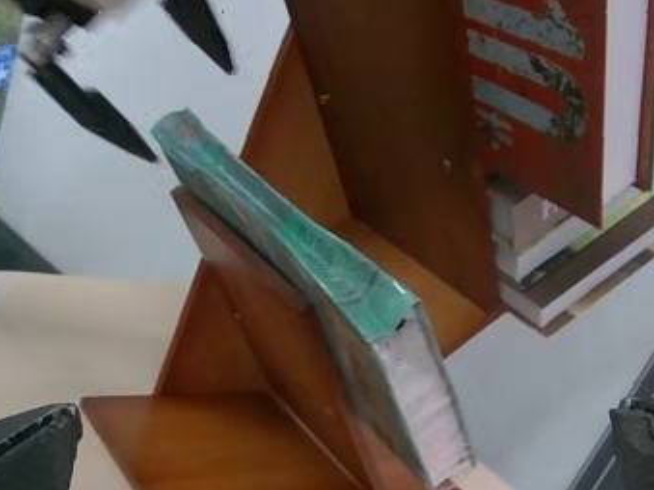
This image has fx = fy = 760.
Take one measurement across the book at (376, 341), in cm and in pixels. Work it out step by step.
Actual size ≈ 21.7 cm
Edge pixels: (231, 151), (470, 463)
Apparent size = √((470 - 231)² + (463 - 151)²) = 393 px
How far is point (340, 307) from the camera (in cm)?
35.7
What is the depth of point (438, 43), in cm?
38.7
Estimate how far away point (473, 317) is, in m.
0.526
